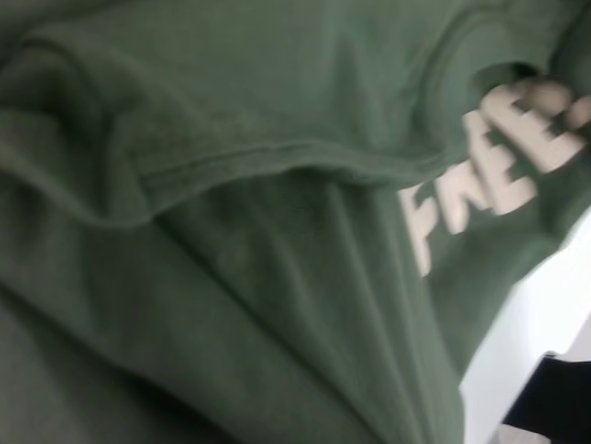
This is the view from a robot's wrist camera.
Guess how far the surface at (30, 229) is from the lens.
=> 13.9 cm.
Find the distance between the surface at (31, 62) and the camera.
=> 12.3 cm.
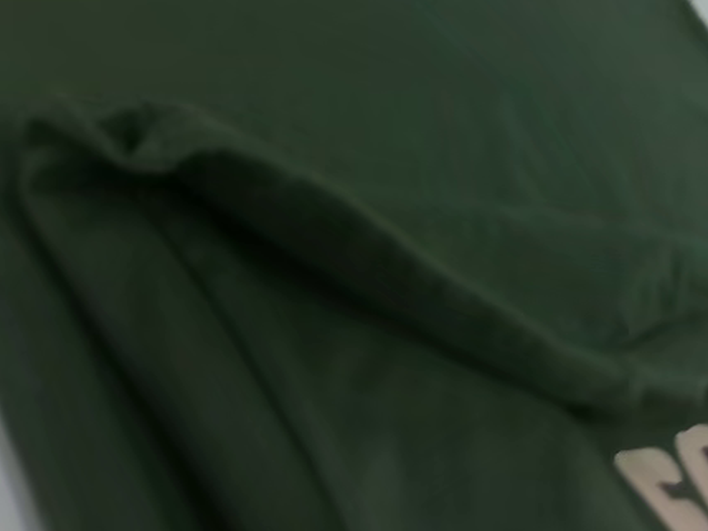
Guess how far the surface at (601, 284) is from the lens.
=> 37.0 cm.
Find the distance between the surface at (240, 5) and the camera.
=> 35.9 cm.
